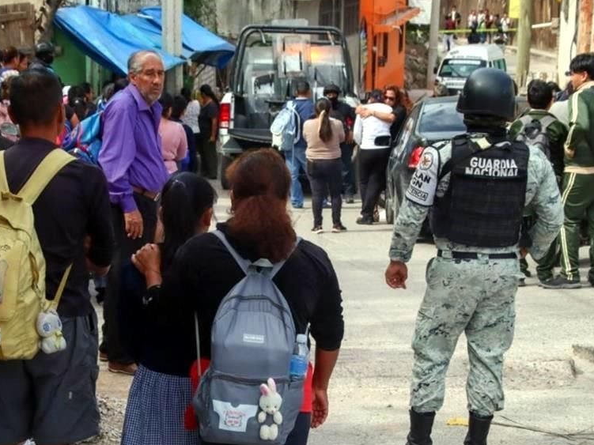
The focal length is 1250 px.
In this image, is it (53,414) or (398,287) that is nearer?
(53,414)

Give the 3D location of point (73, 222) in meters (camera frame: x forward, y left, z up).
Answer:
(4.40, 0.79, 0.00)

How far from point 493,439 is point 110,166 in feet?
8.62

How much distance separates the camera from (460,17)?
6640 centimetres

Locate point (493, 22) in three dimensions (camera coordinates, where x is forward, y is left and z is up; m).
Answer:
(63.32, -9.92, 10.08)

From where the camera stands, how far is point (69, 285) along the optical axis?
4487mm

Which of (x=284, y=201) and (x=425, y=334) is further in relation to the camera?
(x=425, y=334)

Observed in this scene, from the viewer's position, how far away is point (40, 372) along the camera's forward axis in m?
4.39

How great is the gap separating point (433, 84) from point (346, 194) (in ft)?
66.2

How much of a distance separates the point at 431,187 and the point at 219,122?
15.2m

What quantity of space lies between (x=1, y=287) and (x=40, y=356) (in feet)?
1.12

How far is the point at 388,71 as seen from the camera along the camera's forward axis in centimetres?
3779

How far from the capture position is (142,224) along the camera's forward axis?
7.27 meters

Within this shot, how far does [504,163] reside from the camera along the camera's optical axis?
5.74 m

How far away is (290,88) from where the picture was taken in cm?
2076

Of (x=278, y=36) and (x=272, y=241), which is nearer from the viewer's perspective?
(x=272, y=241)

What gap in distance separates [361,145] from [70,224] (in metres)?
11.6

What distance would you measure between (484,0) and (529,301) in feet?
189

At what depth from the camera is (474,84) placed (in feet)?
19.0

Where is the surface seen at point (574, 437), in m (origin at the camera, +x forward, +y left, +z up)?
(6.72, -1.49, -1.15)

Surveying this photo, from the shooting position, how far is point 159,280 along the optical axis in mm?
4162

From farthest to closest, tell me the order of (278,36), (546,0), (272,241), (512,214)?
(546,0), (278,36), (512,214), (272,241)

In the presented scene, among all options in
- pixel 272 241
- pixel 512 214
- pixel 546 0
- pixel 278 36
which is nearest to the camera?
pixel 272 241
